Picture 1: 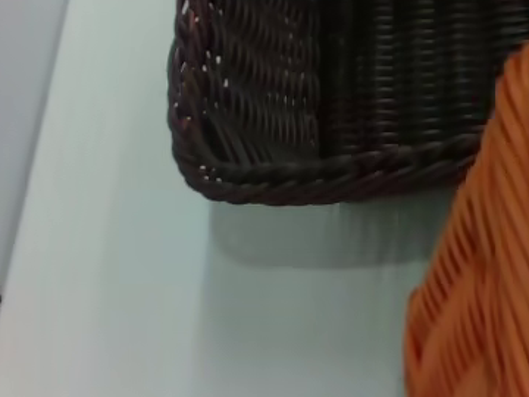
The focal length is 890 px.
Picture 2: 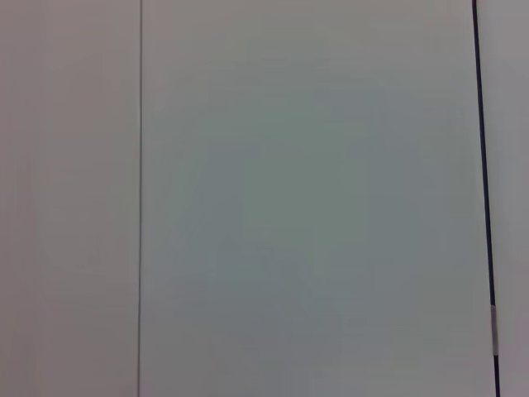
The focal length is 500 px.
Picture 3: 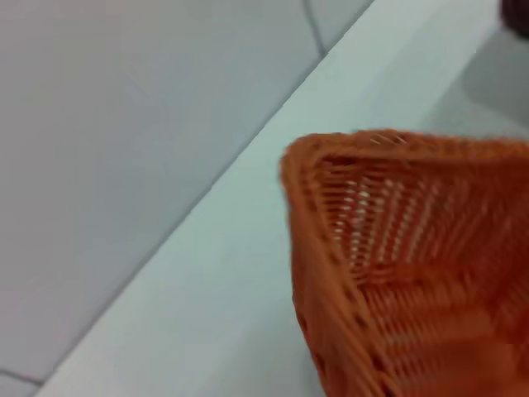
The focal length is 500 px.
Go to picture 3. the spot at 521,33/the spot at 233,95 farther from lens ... the spot at 233,95
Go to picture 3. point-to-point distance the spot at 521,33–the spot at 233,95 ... 22.3 cm
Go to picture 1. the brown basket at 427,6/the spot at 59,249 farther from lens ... the spot at 59,249
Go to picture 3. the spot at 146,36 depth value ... 35.9 cm
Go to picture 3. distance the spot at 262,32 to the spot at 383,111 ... 12.3 cm
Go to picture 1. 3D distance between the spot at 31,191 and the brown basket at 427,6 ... 26.5 cm
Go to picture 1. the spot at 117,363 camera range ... 47.2 cm
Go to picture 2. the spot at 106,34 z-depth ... 61.8 cm
